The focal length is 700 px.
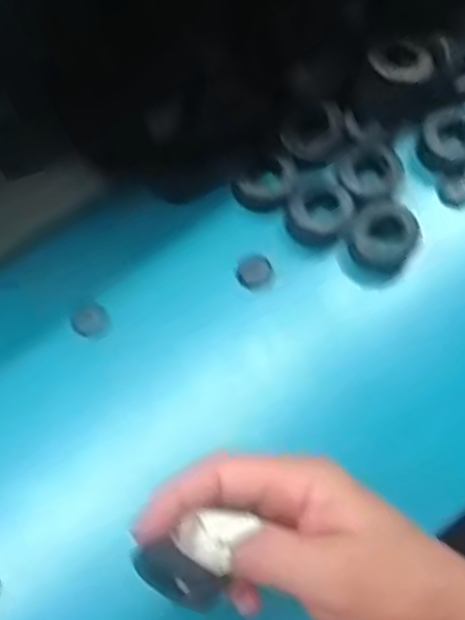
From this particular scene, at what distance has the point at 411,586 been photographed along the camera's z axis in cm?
24.9

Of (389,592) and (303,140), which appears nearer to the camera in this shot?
(389,592)

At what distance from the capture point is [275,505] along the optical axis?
0.264 meters

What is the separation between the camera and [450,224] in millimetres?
457

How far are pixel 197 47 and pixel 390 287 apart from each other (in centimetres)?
17.8

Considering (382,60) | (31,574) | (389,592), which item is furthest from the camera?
(382,60)

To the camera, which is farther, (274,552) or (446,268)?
(446,268)

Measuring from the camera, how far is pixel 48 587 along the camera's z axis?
333 millimetres

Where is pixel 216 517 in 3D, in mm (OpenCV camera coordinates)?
(-6, 78, 256)

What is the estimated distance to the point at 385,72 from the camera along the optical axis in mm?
447

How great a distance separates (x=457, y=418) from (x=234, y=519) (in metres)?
0.196

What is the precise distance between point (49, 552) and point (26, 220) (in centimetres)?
19.8

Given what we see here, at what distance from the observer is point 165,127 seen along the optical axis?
17.53 inches

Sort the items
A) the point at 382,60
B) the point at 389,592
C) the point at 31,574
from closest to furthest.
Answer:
the point at 389,592
the point at 31,574
the point at 382,60

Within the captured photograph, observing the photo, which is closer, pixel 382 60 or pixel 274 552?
pixel 274 552

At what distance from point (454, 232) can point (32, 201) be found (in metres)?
0.251

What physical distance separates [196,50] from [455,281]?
20.2 centimetres

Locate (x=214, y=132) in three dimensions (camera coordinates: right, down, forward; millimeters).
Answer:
(-14, -101, 451)

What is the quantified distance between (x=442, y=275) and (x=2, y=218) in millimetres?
262

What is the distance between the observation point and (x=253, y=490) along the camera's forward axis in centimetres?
26.7

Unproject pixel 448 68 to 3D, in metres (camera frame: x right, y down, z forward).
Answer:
(0.121, -0.132, 0.467)

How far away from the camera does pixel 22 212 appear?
0.426 metres

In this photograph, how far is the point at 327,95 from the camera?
0.466 m
